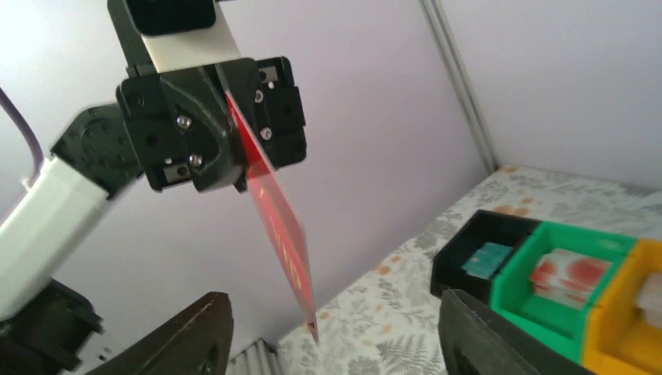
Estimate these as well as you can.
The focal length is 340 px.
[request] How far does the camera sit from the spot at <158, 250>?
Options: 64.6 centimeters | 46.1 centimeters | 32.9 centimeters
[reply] 64.6 centimeters
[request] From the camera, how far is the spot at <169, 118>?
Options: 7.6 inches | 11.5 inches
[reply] 7.6 inches
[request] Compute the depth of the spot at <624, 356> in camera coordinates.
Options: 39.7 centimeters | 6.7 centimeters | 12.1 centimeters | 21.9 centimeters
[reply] 39.7 centimeters
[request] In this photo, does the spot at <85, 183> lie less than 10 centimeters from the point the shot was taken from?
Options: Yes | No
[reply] No
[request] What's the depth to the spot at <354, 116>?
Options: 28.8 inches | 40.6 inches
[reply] 28.8 inches
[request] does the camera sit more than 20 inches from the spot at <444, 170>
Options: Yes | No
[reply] Yes
